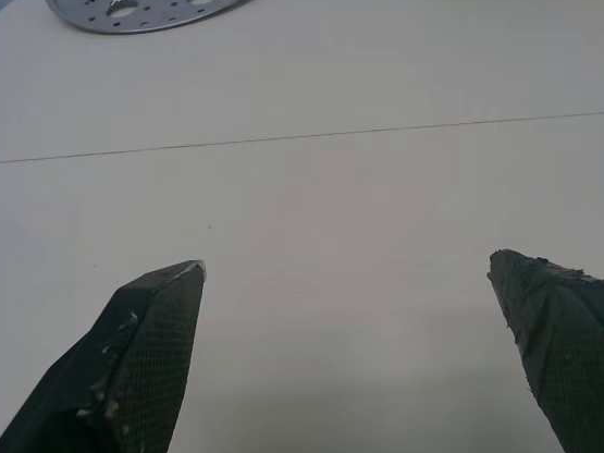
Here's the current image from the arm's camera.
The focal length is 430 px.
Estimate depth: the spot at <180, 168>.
roughly 22.9 centimeters
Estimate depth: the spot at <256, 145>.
roughly 23.4 centimeters
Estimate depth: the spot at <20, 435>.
roughly 5.5 centimeters
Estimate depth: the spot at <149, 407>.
roughly 6.9 centimeters
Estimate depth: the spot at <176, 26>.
roughly 32.5 centimeters
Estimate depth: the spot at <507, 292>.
roughly 9.2 centimeters
